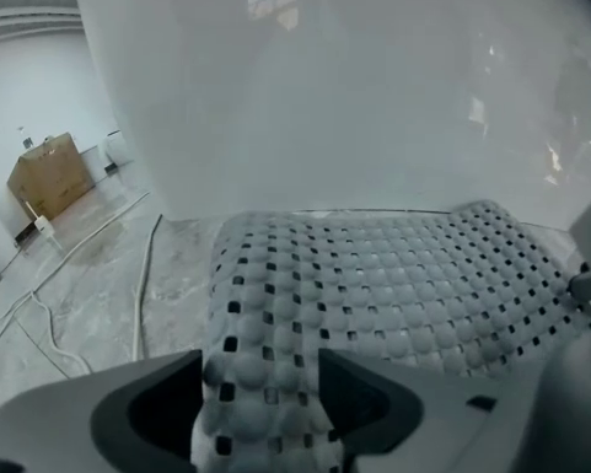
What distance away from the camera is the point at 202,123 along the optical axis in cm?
24.1

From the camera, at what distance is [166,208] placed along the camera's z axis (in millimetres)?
341

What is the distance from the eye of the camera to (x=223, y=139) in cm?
25.9

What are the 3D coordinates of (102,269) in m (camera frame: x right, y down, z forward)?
(-0.393, 0.056, 0.253)

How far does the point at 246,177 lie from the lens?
0.30m

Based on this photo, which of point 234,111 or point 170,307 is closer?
point 170,307

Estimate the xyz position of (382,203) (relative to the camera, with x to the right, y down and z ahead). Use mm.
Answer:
(150, -59, 312)

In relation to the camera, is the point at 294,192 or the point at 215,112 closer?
the point at 215,112

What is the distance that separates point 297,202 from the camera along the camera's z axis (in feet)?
1.05

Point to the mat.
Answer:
(391, 291)

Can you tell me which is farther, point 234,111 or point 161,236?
point 161,236

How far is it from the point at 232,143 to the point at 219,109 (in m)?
0.05

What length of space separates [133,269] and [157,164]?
0.20 meters

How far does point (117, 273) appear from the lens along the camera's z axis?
0.24 metres

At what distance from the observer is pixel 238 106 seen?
0.23 metres

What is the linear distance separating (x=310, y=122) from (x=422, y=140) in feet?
0.55

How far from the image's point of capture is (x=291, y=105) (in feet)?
0.76

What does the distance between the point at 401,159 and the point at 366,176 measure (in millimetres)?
60
